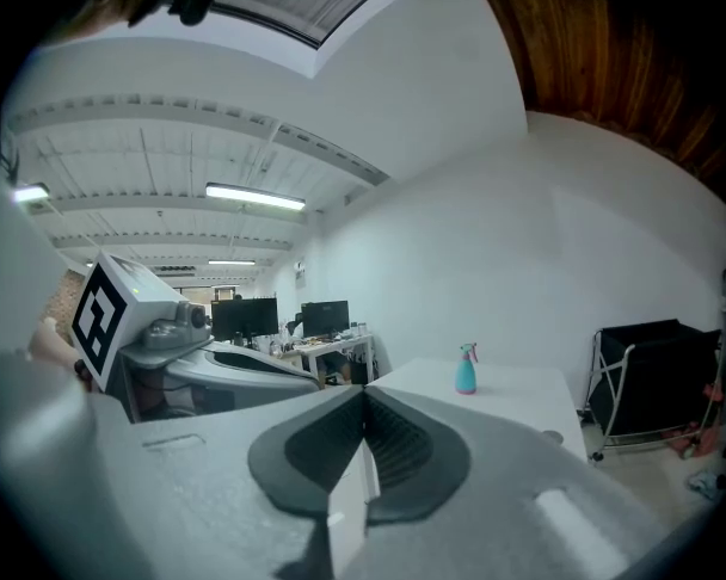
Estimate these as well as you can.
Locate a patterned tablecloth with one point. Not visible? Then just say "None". None
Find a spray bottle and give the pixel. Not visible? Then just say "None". (467, 369)
